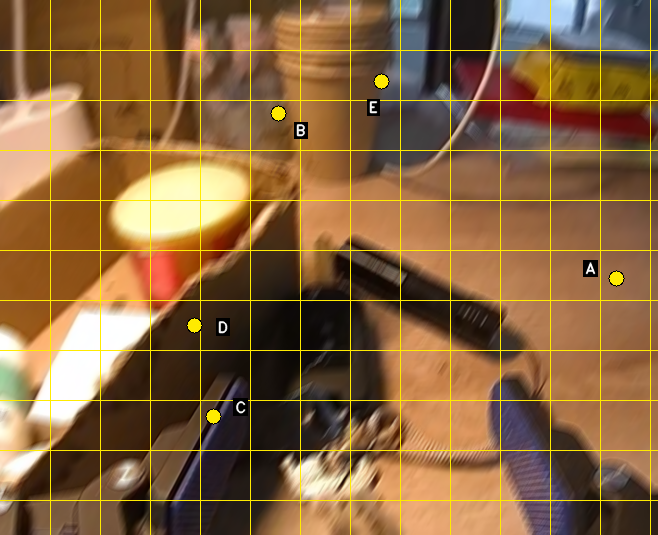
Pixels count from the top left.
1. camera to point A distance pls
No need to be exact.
233 mm
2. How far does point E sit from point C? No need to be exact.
242 mm
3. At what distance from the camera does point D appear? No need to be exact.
142 mm
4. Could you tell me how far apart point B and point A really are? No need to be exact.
243 mm
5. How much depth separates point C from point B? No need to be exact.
208 mm
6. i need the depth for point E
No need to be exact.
279 mm
